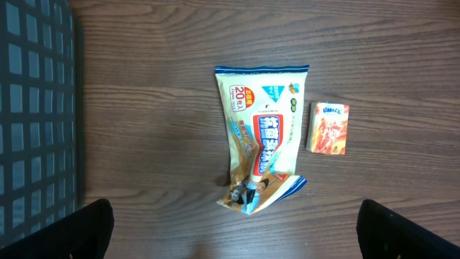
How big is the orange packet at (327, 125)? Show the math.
Actual size ≈ 7.3 cm
Edge pixels: (325, 153), (330, 103)
Size in pixels = √((330 − 325)² + (153 − 103)²) = 50 px
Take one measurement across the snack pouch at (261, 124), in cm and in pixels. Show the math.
Actual size ≈ 20.0 cm
Edge pixels: (261, 67), (263, 208)
Size in pixels = √((263 − 261)² + (208 − 67)²) = 141 px
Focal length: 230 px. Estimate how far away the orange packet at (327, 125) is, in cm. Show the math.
Depth = focal length × actual size ÷ size in pixels = 230 × 7.3 ÷ 50 = 33.6 cm
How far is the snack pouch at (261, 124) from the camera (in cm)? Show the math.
Depth = focal length × actual size ÷ size in pixels = 230 × 20.0 ÷ 141 = 32.6 cm
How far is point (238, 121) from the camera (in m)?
0.330
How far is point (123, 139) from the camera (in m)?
0.361
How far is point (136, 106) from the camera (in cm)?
35.9
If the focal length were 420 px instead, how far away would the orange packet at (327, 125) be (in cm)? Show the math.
Depth = focal length × actual size ÷ size in pixels = 420 × 7.3 ÷ 50 = 61.3 cm
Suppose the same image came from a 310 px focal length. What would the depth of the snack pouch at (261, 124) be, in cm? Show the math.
Depth = focal length × actual size ÷ size in pixels = 310 × 20.0 ÷ 141 = 44.0 cm
